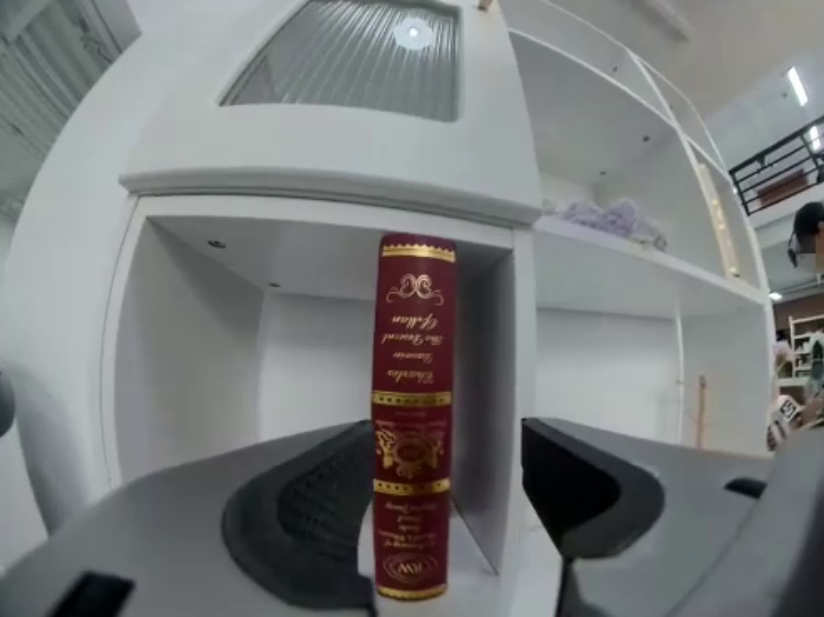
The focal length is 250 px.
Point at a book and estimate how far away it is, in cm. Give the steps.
Location: (416, 411)
Opposite edges: (370, 416), (450, 418)
Span in the image = √((450 − 370)² + (418 − 416)²) = 80 px
Real span ≈ 4.2 cm
Depth = focal length × real span ÷ span in the image = 250 × 4.2 ÷ 80 = 13.1 cm
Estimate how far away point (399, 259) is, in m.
0.134
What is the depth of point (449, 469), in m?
0.125
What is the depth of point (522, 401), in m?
0.145
